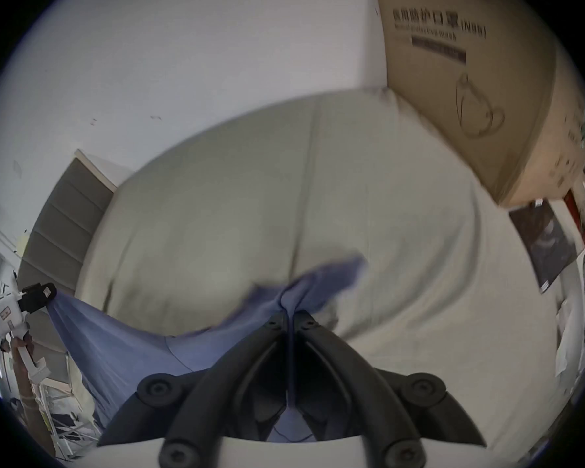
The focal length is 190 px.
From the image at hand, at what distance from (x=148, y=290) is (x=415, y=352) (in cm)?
46.0

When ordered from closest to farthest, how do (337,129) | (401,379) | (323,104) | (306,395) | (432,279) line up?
(401,379) < (306,395) < (432,279) < (337,129) < (323,104)

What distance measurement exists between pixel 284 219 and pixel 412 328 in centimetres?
23.7

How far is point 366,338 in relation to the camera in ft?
0.60

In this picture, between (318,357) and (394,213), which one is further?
(394,213)

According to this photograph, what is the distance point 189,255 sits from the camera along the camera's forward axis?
312 millimetres

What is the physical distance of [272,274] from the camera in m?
0.25

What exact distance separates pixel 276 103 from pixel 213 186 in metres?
0.43

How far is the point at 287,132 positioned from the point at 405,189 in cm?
32.2

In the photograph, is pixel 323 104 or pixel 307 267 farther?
pixel 323 104

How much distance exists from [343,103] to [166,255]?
2.039 ft

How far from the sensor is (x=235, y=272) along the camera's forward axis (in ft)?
0.88

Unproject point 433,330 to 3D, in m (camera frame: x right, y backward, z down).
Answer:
(0.169, -0.161, 0.115)

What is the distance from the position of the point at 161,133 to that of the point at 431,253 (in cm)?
98.5

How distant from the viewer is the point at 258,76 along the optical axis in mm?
495

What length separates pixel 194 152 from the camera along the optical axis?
53.9cm

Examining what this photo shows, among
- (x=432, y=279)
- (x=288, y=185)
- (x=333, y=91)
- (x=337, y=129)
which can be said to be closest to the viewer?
(x=432, y=279)

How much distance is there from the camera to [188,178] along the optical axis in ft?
1.49

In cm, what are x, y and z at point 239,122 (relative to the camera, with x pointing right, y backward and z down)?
(-18.3, -55.9, -38.7)

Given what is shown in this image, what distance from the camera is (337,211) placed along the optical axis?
0.28 metres

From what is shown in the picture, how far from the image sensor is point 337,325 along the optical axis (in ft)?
0.65

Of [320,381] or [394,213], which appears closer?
[320,381]

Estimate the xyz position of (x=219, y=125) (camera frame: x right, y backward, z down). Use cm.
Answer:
(-28.4, -61.3, -42.4)
